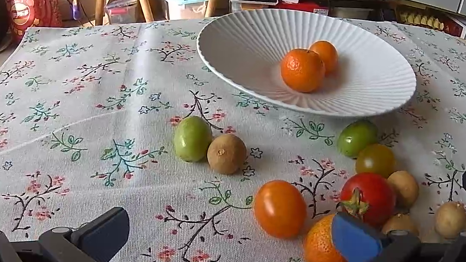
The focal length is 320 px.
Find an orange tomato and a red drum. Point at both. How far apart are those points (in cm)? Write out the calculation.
Orange tomato: at (279, 209), depth ≈ 17.1 cm
Red drum: at (30, 4), depth ≈ 99.3 cm
Offset in the image plane ≈ 100.6 cm
Depth offset = 99.3 - 17.1 = 82.2 cm
Total distance = √(offset in the image plane² + depth offset²) = √(100.6² + 82.2²) = 129.9 cm
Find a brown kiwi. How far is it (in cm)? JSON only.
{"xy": [226, 153], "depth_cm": 20.7}
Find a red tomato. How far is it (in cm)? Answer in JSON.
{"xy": [368, 197], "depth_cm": 17.2}
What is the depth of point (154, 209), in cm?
19.1
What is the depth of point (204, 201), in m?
0.198
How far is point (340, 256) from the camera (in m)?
0.146
